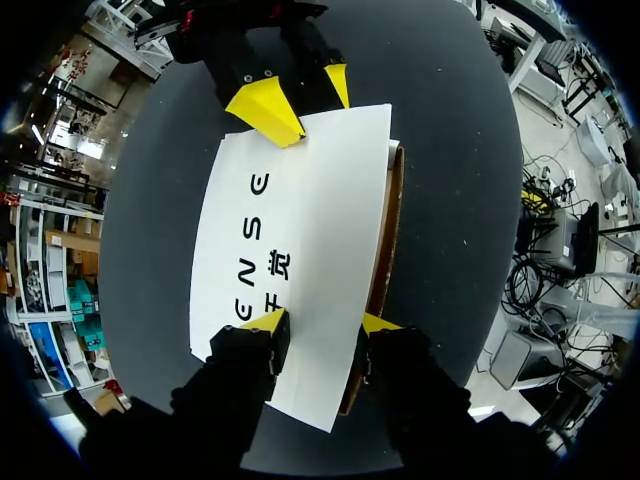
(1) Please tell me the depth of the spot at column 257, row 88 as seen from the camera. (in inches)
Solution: 2.9 in
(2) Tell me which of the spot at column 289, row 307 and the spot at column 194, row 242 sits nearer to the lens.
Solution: The spot at column 289, row 307
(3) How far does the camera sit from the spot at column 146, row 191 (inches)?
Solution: 9.0 in
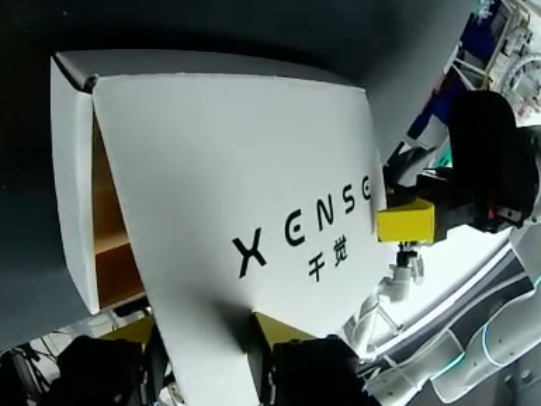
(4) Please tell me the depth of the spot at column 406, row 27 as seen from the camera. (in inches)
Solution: 10.7 in
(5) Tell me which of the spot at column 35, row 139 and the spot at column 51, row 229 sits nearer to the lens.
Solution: The spot at column 35, row 139
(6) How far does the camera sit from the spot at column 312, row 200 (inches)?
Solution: 6.2 in
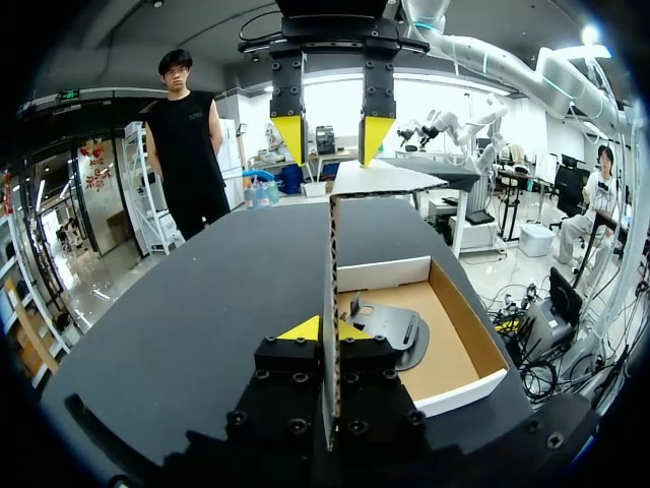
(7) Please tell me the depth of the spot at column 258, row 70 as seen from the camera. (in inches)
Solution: 139.2 in
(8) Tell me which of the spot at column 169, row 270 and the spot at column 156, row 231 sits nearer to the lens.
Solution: The spot at column 169, row 270
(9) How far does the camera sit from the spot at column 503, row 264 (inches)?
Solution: 55.0 in
